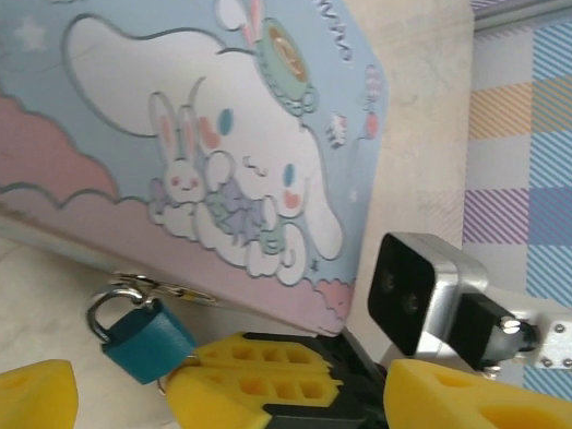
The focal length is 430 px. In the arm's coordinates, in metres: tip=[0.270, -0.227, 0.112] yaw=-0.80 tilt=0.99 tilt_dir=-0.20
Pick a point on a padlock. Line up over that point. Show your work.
Padlock: at (150, 342)
Where the gripper would land: (23, 326)
Error right in the image: about 0.021 m
Error up in the image: about -0.003 m
Image right, in the arm's axes = (cos(yaw), sin(yaw)) = (cos(-0.80), sin(-0.80)) = (0.697, -0.717)
Image up, in the arm's axes = (-sin(yaw), cos(yaw)) = (0.717, 0.697)
Move = error right * image right + error up * image up = 0.021 * (0.697, -0.717) + (-0.003) * (0.717, 0.697) = (0.012, -0.017) m
New position = tip + move = (0.270, -0.227) + (0.012, -0.017) = (0.282, -0.244) m
Length of the move = sqrt(0.012^2 + (-0.017)^2) = 0.021 m
Lined up already (within 0.02 m)? 0.021 >= 0.02, so no
